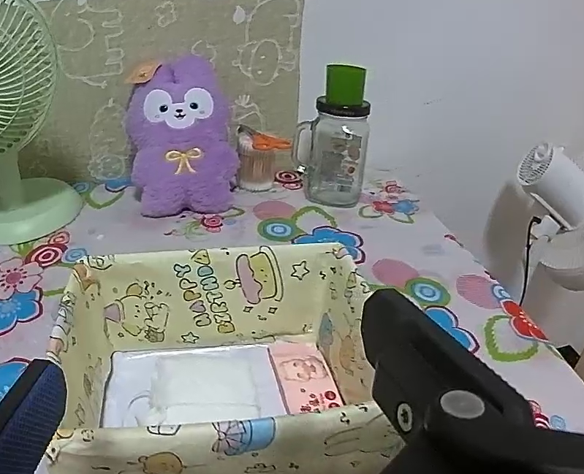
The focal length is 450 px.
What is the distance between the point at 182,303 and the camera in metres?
0.317

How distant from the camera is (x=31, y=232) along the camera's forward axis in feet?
1.585

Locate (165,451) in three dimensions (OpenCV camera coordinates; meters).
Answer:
(-0.054, 0.095, 0.177)

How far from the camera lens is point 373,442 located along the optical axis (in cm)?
21.7

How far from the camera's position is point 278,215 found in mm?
577

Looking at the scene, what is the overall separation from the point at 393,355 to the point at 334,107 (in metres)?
0.506

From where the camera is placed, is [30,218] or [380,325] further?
[30,218]

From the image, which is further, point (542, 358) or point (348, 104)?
point (348, 104)

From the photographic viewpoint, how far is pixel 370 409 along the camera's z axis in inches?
7.94

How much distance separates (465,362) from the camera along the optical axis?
72 mm

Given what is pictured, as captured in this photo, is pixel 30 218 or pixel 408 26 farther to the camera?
pixel 408 26

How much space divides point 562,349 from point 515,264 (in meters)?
0.580

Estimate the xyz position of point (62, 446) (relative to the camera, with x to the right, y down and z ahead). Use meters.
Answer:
(-0.099, 0.093, 0.164)

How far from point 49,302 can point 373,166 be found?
1.846 ft

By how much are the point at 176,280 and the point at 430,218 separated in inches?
15.98

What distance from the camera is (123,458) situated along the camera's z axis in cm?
17.4

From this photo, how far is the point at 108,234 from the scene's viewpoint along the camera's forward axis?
511 millimetres

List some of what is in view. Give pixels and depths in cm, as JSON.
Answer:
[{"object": "yellow fabric box", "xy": [211, 371], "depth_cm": 30.0}, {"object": "pink pack", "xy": [302, 376], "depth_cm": 31.9}]
